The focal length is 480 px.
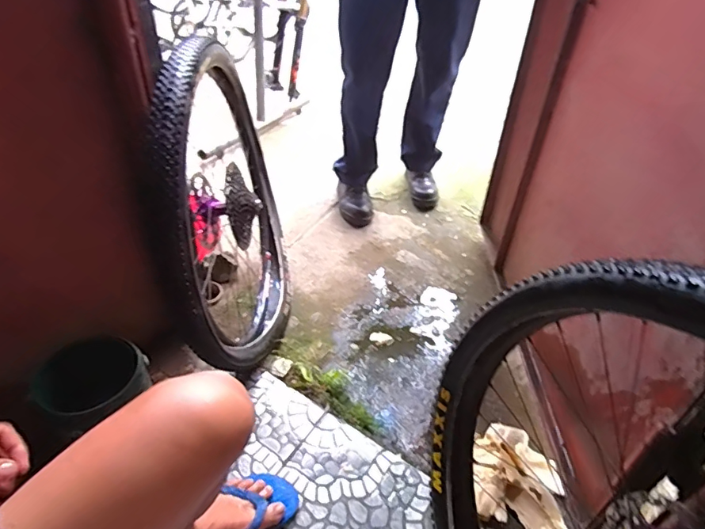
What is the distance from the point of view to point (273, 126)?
2.042m

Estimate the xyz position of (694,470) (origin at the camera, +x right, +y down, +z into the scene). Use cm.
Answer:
(46.3, 28.0, 65.6)

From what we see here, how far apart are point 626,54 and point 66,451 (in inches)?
38.10

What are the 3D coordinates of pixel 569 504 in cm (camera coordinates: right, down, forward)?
(40.1, 44.2, 89.3)

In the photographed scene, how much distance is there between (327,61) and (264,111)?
431mm

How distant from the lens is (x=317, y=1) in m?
2.018

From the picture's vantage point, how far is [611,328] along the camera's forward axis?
0.827 m

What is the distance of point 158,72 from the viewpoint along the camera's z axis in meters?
0.798

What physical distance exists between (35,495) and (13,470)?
70mm

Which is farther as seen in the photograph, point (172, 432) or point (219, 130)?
point (219, 130)

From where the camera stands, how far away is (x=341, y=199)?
64.65 inches

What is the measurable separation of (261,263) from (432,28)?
0.815 metres

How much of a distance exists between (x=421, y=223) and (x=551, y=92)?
63.3 cm

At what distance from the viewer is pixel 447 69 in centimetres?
144.3

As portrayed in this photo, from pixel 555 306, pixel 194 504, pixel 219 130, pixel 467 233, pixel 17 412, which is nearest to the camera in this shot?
pixel 194 504

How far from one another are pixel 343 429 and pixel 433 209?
3.005ft

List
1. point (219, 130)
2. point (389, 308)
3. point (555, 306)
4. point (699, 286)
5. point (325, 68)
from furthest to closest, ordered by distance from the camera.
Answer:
point (325, 68)
point (219, 130)
point (389, 308)
point (555, 306)
point (699, 286)

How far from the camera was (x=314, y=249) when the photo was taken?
147.5cm

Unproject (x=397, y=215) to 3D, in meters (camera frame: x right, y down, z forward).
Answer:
(0.151, -0.167, 1.633)

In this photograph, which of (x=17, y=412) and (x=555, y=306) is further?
(x=17, y=412)

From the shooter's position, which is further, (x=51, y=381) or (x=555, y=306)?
(x=51, y=381)

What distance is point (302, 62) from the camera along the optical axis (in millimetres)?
2164

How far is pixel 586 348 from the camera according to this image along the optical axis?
87.8 cm
